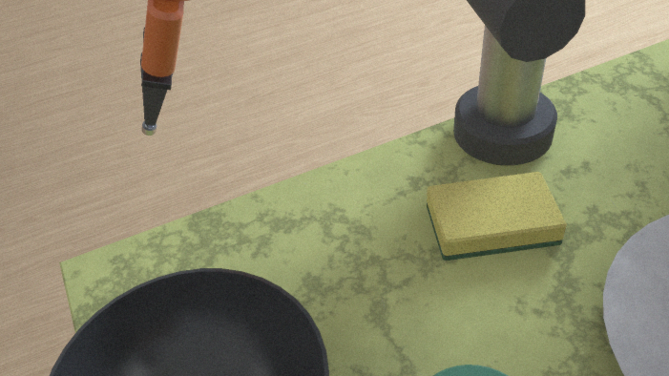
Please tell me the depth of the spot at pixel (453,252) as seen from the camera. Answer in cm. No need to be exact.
59
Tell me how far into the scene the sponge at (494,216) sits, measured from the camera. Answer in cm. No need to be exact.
59
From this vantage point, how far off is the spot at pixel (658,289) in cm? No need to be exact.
55
